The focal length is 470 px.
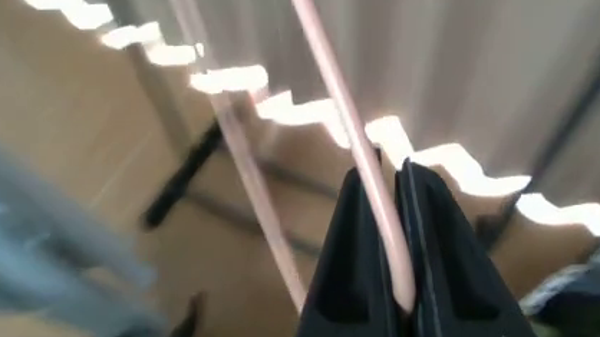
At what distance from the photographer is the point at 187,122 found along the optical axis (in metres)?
1.335

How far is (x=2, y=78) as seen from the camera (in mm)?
1485

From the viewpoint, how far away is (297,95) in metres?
1.274

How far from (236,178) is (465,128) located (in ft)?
1.926

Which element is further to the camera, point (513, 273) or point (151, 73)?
point (151, 73)

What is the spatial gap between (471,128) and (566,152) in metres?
0.212

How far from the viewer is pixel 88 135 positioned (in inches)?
53.01

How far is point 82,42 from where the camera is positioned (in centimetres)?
152.9

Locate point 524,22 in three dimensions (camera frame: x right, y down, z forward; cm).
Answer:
(38.7, -25.3, 77.1)

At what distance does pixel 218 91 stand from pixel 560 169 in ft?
3.039

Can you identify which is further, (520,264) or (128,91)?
(128,91)

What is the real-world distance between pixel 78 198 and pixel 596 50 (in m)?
1.205

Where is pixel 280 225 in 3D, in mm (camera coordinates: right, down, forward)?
(-43, 142, 1150)

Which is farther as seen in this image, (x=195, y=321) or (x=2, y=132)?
(x=2, y=132)

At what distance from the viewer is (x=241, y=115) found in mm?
1330

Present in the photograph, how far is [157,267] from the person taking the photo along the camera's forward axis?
1128mm

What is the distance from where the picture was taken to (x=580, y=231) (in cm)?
104.9

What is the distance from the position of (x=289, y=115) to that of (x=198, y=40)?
307 millimetres

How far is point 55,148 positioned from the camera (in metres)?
1.335

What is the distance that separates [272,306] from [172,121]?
23.54 inches

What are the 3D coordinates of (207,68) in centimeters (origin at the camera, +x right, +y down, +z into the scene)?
(-25.8, -28.5, 139.1)
